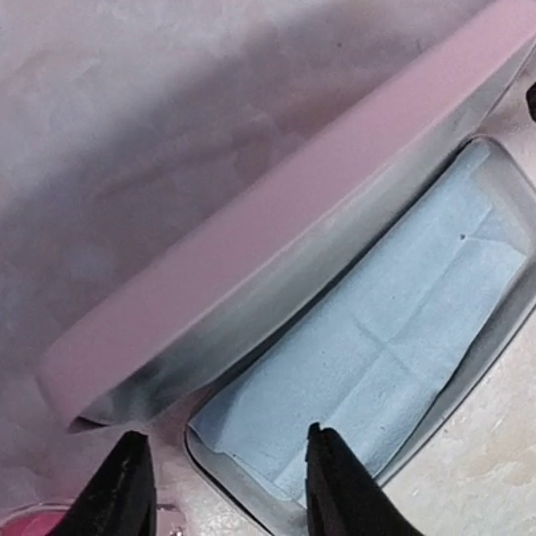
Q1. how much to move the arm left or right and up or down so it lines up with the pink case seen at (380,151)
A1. 29mm right / 61mm up

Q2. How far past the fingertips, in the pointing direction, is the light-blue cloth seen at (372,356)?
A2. approximately 56mm

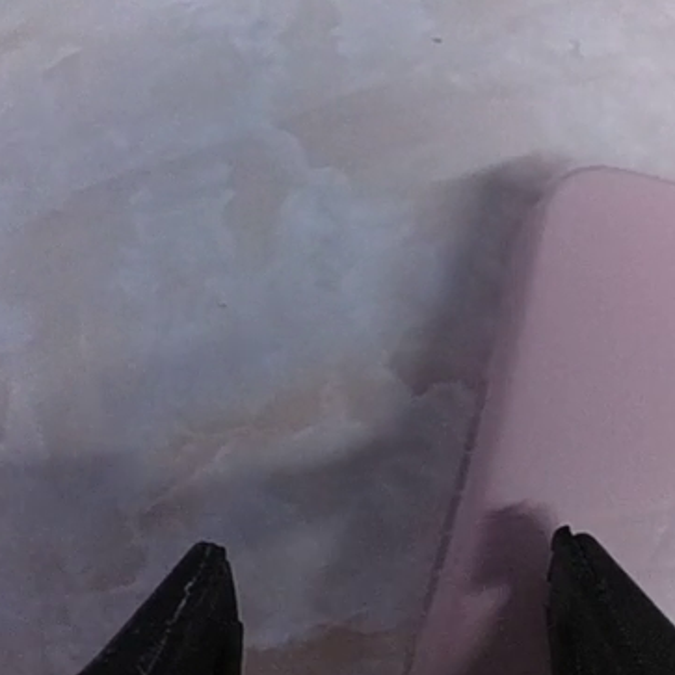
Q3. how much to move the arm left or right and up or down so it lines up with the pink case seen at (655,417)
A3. 45mm right / 15mm up

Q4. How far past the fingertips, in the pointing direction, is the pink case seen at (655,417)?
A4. approximately 17mm

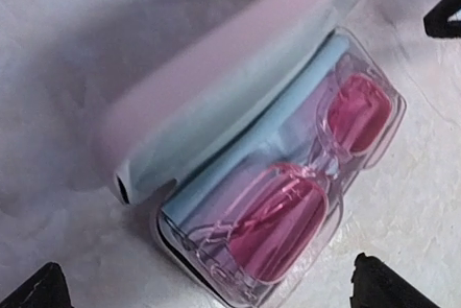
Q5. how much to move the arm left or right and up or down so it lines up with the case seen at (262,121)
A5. 25mm right / 5mm up

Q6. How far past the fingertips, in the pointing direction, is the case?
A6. approximately 84mm

